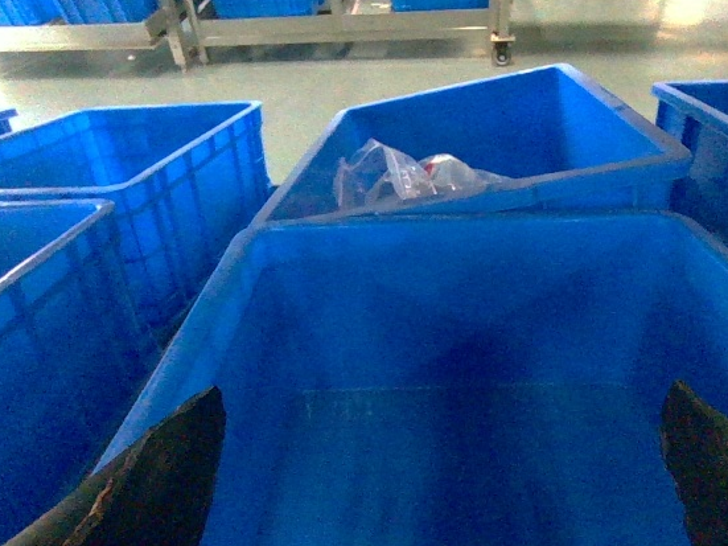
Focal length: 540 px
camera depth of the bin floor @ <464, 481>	39 centimeters
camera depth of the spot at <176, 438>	9 centimeters
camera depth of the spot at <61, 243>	43 centimeters
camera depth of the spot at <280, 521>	38 centimeters
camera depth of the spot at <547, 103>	78 centimeters
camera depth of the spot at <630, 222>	39 centimeters
